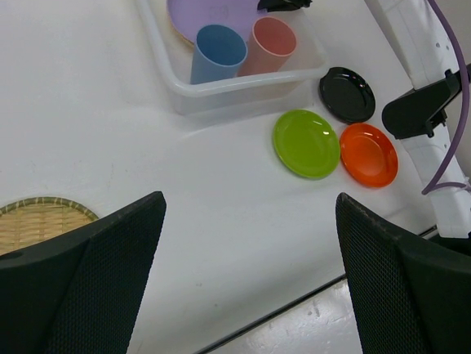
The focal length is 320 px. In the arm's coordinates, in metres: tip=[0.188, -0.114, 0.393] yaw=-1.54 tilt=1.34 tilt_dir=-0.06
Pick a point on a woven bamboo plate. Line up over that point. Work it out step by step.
Woven bamboo plate: at (33, 221)
Where the gripper would land: (164, 275)
Offset right in the image ≈ -0.181 m
Offset up in the image ≈ 0.060 m
Image right, in the arm's axes = (cos(yaw), sin(yaw)) = (cos(-1.54), sin(-1.54)) = (0.031, -1.000)
Image up, in the arm's axes = (-sin(yaw), cos(yaw)) = (1.000, 0.031)
Move = offset right × image right + offset up × image up = -0.181 × (0.031, -1.000) + 0.060 × (1.000, 0.031) = (0.054, 0.183) m
Target = tip + move = (0.188, -0.114) + (0.054, 0.183) = (0.242, 0.069) m
Distance to move = √(0.054² + 0.183²) = 0.191 m
Lined up before the move (within 0.02 m)? 0.191 ≥ 0.02, so no
